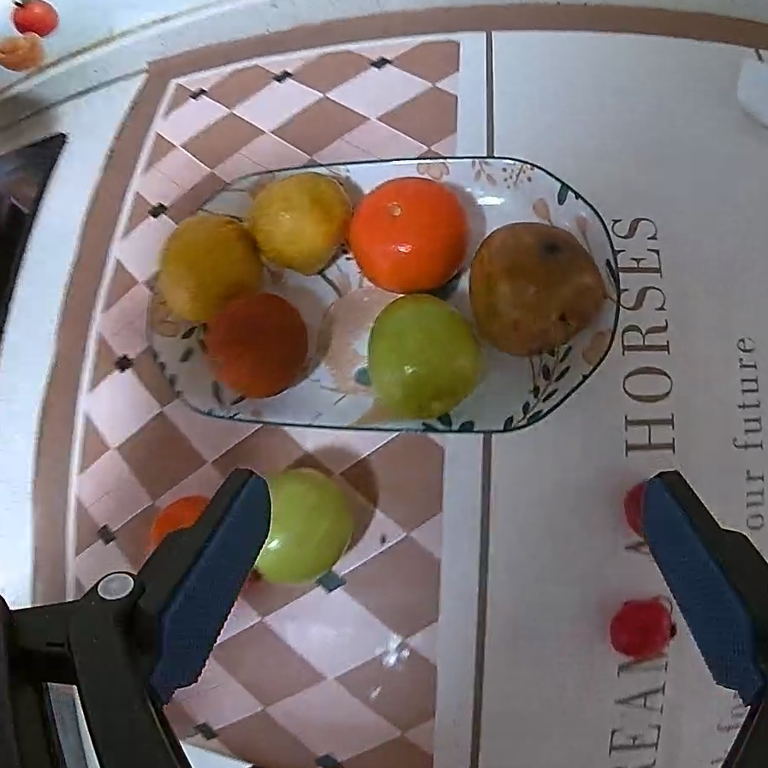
(1) Before the grasp: does the green fruit @ (425, 364) fit within a 0.041 metres grip aperture? Format: JSON
Solution: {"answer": false}
